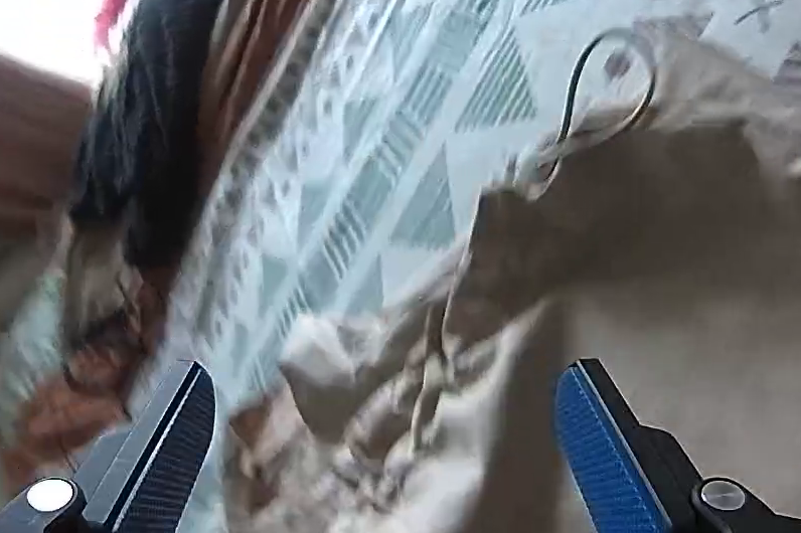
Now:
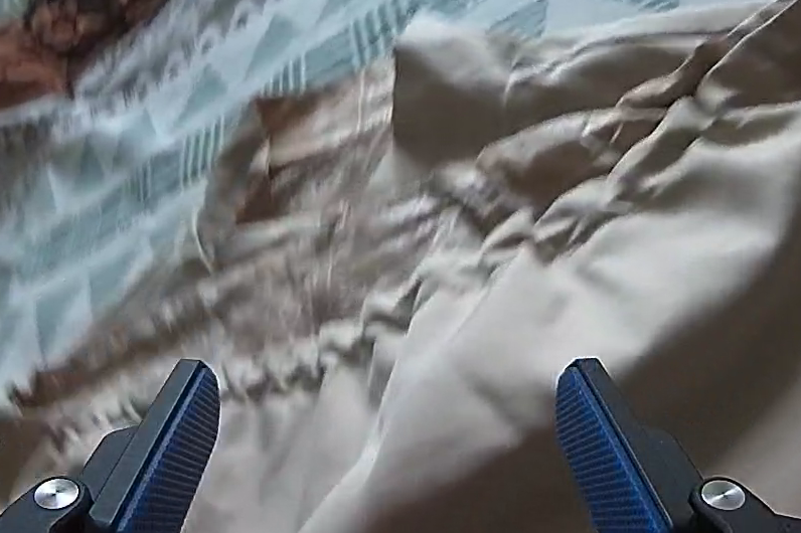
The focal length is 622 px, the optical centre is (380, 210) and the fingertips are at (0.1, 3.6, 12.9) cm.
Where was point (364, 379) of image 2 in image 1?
out of view
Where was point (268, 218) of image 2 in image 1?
[263, 507]
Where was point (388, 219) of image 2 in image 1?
[315, 495]
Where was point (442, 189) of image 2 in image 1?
[333, 467]
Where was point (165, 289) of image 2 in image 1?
out of view
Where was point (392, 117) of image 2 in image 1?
[301, 413]
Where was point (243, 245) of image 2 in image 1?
out of view
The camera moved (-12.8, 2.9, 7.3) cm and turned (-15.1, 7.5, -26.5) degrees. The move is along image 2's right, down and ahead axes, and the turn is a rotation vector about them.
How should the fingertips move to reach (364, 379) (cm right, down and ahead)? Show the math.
Same point in image 1: out of view, so can't triangulate
Depth ~ 23.1 cm
Right of the camera ~ -0.6 cm
Down from the camera ~ 6.5 cm
Offset = (right, down, depth) - fingertips = (-0.6, 6.5, 23.1) - (0.1, 3.6, 12.9) = (-0.7, 2.9, 10.2) cm
Between the fingers? no
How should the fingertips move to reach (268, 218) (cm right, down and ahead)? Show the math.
Same point in image 1: (263, 507)
Lens distortion: too large to triangulate
Depth ~ 31.5 cm
Right of the camera = (x - centre x) * depth / focal length = (268 - 380) * 31.5 / 622 = -5.7 cm
Down from the camera = (y - centre y) * depth / focal length = (218 - 210) * 31.5 / 622 = 0.4 cm
Offset = (right, down, depth) - fingertips = (-5.7, 0.4, 31.5) - (0.1, 3.6, 12.9) = (-5.8, -3.2, 18.6) cm
Between the fingers? no
